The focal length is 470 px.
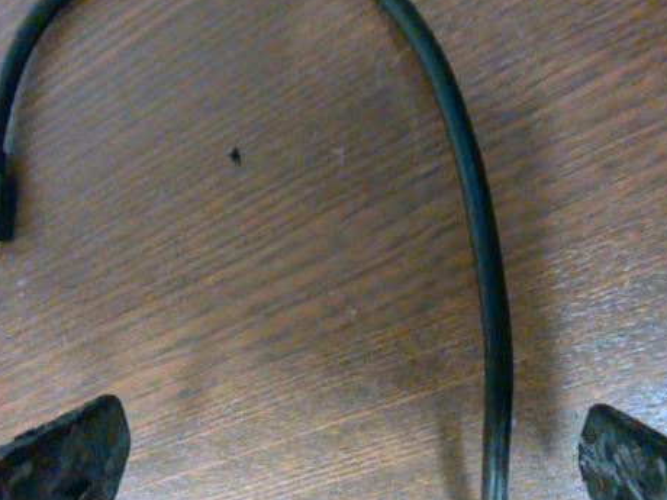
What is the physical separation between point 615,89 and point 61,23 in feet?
0.536

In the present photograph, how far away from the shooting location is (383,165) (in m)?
0.124

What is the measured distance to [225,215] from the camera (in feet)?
0.453

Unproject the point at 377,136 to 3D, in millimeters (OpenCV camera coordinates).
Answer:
(12, -30, 124)

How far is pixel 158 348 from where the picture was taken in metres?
0.146

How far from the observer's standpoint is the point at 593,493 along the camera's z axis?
0.288 feet

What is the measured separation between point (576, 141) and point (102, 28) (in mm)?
142

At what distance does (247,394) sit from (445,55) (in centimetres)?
10.8

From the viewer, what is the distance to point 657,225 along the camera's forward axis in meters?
0.105

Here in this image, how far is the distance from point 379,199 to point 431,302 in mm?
30

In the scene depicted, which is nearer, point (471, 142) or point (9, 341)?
point (471, 142)

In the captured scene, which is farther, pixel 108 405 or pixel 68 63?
pixel 68 63

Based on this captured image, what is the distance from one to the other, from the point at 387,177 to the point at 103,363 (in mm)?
107

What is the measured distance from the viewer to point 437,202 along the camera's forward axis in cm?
12.0

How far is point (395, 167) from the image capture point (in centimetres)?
12.3

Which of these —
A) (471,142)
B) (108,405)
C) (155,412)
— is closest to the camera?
(108,405)

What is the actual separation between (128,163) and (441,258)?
0.325ft

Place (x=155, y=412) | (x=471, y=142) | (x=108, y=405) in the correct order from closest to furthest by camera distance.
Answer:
(x=108, y=405) → (x=471, y=142) → (x=155, y=412)

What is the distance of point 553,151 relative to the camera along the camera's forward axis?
111 millimetres

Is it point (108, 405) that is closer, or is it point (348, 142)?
point (108, 405)

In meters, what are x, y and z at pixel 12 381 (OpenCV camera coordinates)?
(-0.109, 0.045, 0.165)

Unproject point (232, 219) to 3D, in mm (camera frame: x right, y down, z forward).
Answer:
(-29, -9, 137)

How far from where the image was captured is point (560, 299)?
11.1cm
